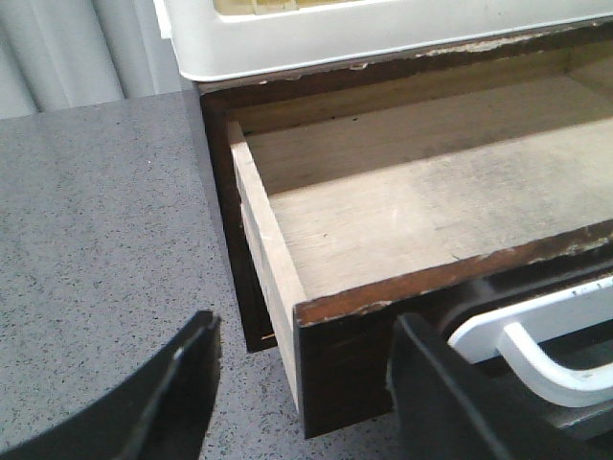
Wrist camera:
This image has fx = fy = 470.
Tell me the distance from the camera to pixel 398,156.
=> 333 mm
Taking depth into account, what's the distance between pixel 542,334 and pixel 398,156?
=> 176 mm
Can you tell how far pixel 499,191 is from the camera?
=> 310 mm
quick check: pixel 440,211 or pixel 111,379 closer to cam?
=> pixel 440,211
Distance from camera: which is greater, pixel 542,334 or pixel 556,77?
=> pixel 556,77
distance from camera to pixel 69,333?
=> 381 mm
What's the length of the vector from pixel 440,211 to pixel 556,77?
=> 210 mm
